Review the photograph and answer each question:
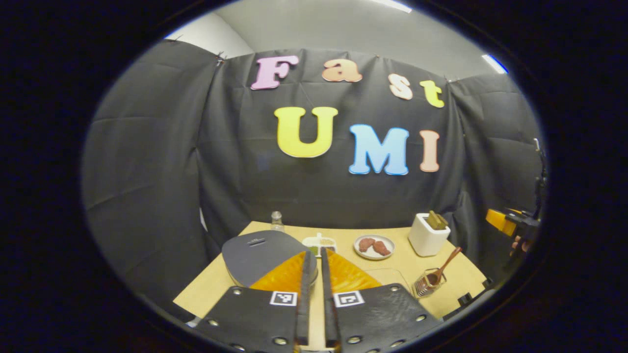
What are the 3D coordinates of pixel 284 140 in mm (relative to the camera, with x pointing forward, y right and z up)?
(851, -166, 262)

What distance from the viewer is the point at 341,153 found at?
861 millimetres

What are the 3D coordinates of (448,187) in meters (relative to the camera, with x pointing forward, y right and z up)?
(0.863, 1.022, -0.047)

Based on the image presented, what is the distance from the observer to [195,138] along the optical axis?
77.4 cm

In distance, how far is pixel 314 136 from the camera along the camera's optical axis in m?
0.845

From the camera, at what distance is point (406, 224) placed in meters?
0.922

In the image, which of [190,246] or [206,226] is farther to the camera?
[206,226]

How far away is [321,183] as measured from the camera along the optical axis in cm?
88.9

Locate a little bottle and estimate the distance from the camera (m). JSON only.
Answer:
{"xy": [277, 220], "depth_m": 0.716}

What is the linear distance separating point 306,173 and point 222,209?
0.629 meters

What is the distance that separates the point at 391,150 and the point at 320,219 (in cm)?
64.4

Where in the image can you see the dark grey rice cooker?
(255, 252)

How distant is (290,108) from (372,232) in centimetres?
98.0

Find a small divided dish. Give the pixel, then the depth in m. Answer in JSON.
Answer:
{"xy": [319, 241], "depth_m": 0.765}

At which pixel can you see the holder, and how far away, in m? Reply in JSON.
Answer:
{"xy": [426, 238], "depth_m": 0.548}

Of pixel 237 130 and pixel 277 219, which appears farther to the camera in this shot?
pixel 237 130

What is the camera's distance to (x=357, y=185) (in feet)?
2.909

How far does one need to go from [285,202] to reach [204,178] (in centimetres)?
58.5

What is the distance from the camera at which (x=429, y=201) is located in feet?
2.921

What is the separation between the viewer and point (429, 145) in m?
0.827
